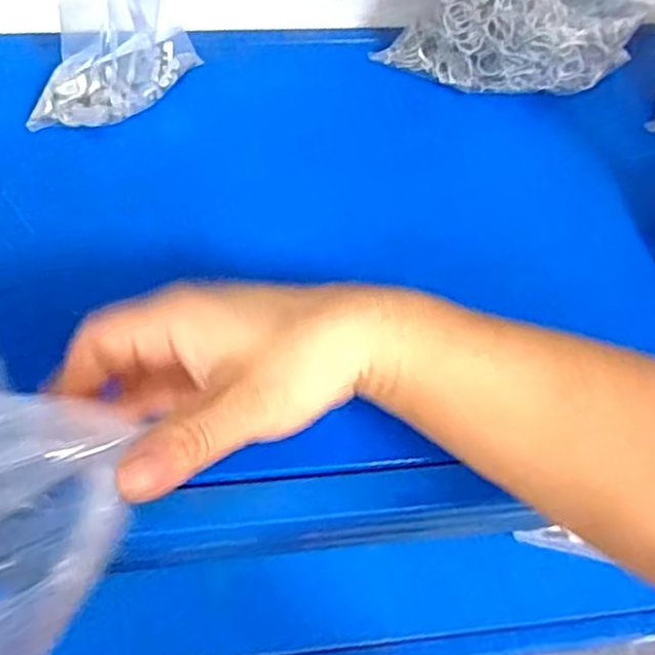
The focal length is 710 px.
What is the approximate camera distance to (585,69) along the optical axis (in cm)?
53.9

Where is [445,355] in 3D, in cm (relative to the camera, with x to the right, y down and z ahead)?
(4.3, 0.9, 27.9)

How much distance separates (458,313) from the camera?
0.291 m

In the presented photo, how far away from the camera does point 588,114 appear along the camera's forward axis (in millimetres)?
571

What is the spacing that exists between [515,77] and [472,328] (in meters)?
0.315

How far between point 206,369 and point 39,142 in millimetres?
286

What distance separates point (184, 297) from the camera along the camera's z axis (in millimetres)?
268

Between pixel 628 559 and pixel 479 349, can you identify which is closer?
pixel 479 349

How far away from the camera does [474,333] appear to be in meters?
0.284

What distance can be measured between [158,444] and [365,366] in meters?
0.084

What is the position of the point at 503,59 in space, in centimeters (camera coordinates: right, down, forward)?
(12.7, -19.6, 51.7)

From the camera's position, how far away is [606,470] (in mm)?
286

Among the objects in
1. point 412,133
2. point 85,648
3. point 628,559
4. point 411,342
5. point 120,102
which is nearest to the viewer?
point 411,342

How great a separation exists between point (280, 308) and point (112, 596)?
56.8 centimetres

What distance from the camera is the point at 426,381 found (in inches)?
11.17

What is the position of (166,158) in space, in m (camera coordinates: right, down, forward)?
(-0.111, -0.116, 0.469)

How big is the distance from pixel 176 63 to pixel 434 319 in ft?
1.093

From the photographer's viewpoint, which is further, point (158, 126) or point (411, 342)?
point (158, 126)

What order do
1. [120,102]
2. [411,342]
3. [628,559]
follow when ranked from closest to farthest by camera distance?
[411,342] → [628,559] → [120,102]

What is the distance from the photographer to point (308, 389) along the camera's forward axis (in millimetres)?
263

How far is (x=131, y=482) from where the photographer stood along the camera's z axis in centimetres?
22.7

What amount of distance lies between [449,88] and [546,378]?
338 millimetres

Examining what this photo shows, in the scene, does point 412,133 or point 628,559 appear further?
point 412,133
